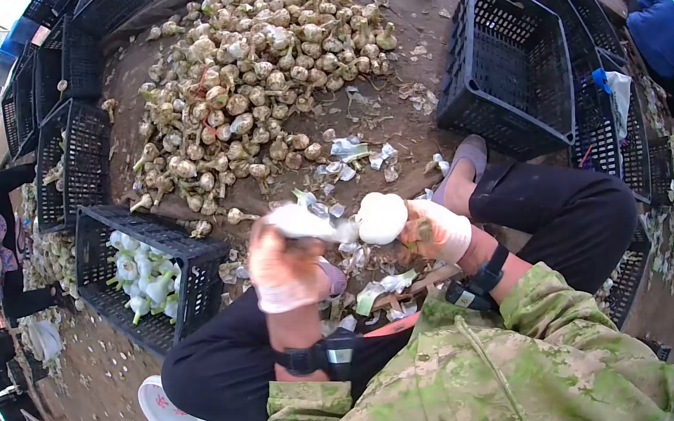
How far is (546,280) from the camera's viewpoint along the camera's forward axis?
0.253 meters

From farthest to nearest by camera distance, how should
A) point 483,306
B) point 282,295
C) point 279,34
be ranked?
point 279,34
point 483,306
point 282,295

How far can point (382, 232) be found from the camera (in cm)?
29.4

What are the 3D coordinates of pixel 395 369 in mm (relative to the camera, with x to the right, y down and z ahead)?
(72, 190, 272)

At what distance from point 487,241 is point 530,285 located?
8.7 centimetres

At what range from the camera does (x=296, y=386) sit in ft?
0.890

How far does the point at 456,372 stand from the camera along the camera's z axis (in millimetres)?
201

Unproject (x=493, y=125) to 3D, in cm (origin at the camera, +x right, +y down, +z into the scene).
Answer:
(37.2, -20.0, 52.8)

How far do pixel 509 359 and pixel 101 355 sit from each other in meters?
1.498

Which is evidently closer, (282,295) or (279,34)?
(282,295)

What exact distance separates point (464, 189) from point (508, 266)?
0.263 meters

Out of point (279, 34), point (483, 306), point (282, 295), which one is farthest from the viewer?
point (279, 34)

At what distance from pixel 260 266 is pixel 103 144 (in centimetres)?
94.7

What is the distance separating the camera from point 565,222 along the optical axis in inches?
11.37

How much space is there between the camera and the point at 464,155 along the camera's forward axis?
590 millimetres

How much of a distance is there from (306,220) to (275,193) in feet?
1.358

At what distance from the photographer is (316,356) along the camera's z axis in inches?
11.10

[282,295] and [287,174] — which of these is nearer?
[282,295]

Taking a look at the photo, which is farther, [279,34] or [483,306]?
[279,34]

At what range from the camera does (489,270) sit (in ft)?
0.983

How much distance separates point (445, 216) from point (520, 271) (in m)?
0.134

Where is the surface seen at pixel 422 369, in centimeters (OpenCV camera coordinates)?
(8.9, 16.2, 22.6)

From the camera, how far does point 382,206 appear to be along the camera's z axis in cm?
30.5
